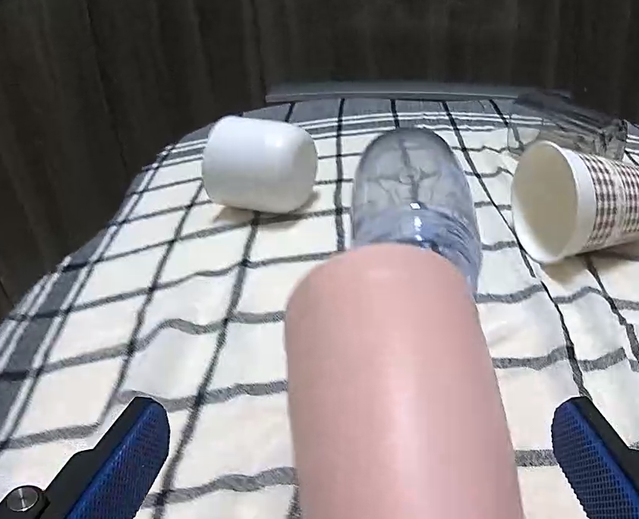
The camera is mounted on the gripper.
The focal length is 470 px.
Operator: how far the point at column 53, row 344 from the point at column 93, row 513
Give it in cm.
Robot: 20.2 centimetres
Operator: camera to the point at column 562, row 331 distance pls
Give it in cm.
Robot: 20.2 centimetres
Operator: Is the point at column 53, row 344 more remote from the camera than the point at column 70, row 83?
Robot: no
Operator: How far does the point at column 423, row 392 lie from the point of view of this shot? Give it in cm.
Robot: 11.4 centimetres
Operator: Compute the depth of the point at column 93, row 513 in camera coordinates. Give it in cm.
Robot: 7.1 centimetres
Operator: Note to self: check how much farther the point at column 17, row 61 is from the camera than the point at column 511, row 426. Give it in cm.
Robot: 47.7 centimetres
